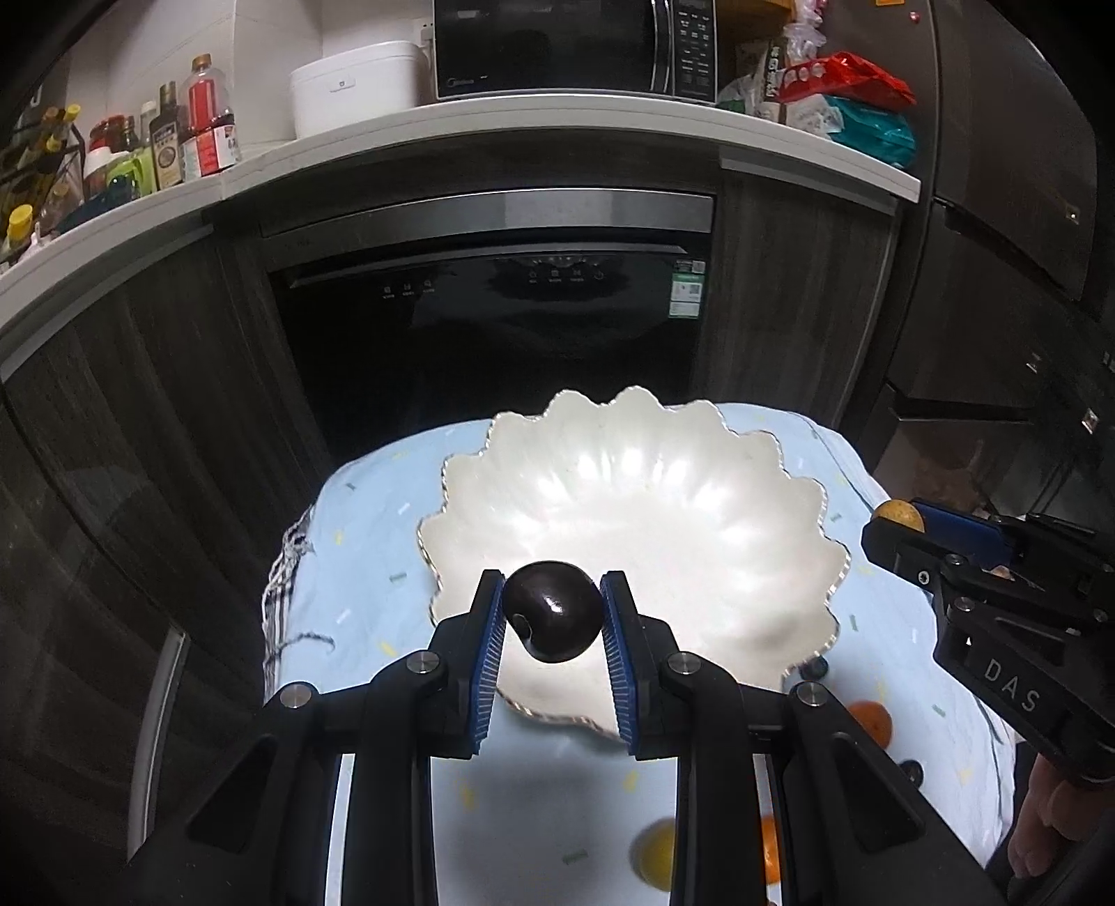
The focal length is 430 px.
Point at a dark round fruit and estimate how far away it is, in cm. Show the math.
Position in the image: (551, 605)
Edges: (516, 634), (592, 581)
Size in the image = √((592 − 516)² + (634 − 581)²) = 93 px
Physical size ≈ 2.5 cm
Distance = focal length × physical size / size in the image = 430 × 2.5 / 93 = 11.6 cm
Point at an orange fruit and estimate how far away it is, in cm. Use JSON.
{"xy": [869, 715], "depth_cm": 17.9}
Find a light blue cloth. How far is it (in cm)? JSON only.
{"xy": [540, 819], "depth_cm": 18.6}
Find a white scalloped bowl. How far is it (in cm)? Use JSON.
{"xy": [644, 488], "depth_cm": 36.3}
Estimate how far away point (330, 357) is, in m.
0.542
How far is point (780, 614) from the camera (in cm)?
25.2
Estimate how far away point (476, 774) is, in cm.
20.6
